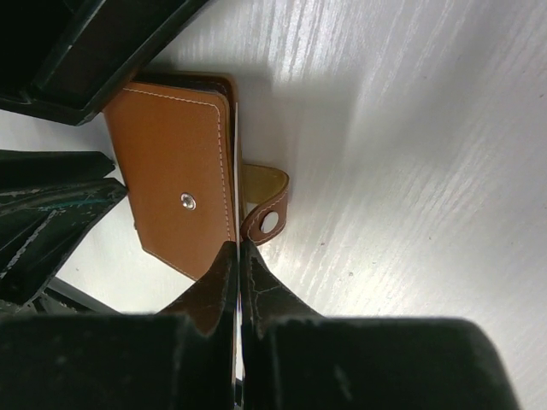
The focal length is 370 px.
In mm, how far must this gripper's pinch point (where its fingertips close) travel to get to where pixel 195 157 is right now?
41

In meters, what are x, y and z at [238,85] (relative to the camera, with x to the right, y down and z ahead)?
(-0.015, -0.049, 0.152)

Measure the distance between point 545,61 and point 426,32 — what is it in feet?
0.110

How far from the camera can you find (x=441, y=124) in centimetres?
13.2

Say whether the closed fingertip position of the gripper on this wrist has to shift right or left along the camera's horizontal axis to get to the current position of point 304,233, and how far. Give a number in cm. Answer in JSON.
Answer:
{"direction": "right", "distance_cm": 2.9}

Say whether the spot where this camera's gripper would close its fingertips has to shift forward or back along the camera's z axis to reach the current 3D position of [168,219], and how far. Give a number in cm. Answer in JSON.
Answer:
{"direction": "forward", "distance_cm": 3.9}

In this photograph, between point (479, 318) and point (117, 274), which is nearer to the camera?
point (479, 318)

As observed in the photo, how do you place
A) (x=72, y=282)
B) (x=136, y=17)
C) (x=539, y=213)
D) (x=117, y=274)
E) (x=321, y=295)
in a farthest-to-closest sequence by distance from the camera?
1. (x=72, y=282)
2. (x=117, y=274)
3. (x=321, y=295)
4. (x=539, y=213)
5. (x=136, y=17)

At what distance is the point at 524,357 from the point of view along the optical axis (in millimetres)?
173

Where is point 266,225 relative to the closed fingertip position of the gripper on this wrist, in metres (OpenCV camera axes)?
(0.011, -0.009, 0.007)

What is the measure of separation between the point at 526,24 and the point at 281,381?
123 mm

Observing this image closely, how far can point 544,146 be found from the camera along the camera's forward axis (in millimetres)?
124

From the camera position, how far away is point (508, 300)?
0.160 metres

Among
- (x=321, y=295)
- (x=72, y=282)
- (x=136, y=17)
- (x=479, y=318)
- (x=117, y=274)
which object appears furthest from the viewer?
(x=72, y=282)

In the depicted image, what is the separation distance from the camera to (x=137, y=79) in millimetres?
166

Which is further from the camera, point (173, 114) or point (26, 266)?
point (26, 266)

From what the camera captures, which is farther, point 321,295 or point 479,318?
point 321,295

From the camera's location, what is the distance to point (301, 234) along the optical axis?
7.23 inches

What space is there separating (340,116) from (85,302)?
310 mm

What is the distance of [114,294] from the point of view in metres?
0.301

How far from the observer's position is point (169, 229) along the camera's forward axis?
19.1cm

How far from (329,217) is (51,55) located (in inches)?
5.03

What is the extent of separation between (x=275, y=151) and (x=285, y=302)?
90 millimetres

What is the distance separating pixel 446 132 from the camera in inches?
5.23

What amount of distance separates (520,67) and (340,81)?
0.053 metres

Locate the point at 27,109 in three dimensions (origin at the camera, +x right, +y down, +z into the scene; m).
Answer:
(-0.096, -0.037, 0.136)

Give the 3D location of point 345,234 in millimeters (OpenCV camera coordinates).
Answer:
(33, 14, 173)
